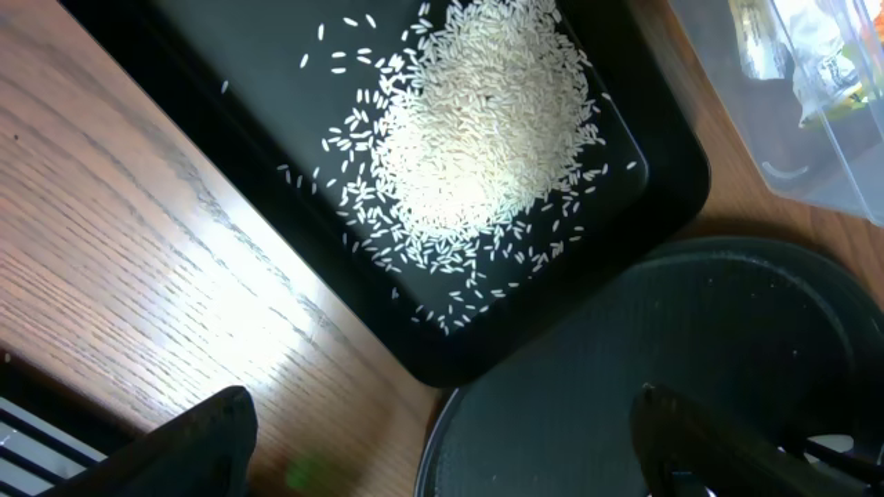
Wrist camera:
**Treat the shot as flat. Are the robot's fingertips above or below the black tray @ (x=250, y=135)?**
below

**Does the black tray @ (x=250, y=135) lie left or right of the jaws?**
left

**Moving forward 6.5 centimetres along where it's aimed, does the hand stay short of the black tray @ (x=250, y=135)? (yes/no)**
yes

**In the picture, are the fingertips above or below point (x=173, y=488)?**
above

